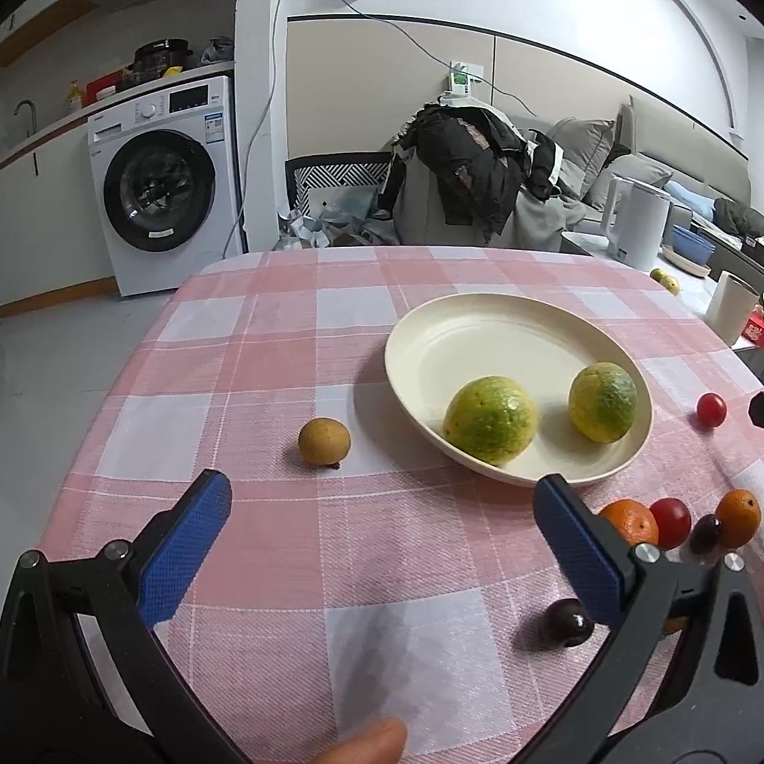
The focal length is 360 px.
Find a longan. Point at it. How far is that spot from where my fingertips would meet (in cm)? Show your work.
Where the fingertips would meet: at (380, 462), depth ~ 13.1 cm
Longan: at (324, 442), depth ~ 18.4 cm
Forward = object depth - fingertip depth = 18.4 - 13.1 = 5.3 cm
Right of the fingertips ~ -2.9 cm
Down from the fingertips ~ 0.4 cm
Straight-line distance = sqrt(forward**2 + right**2 + down**2) = sqrt(5.3**2 + (-2.9)**2 + 0.4**2) = 6.1 cm
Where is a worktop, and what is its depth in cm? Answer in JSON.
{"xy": [284, 328], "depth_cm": 30.4}
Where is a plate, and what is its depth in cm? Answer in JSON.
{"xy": [449, 328], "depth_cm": 29.0}
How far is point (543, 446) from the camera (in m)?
0.204
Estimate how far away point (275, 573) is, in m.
0.145
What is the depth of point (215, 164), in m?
1.026
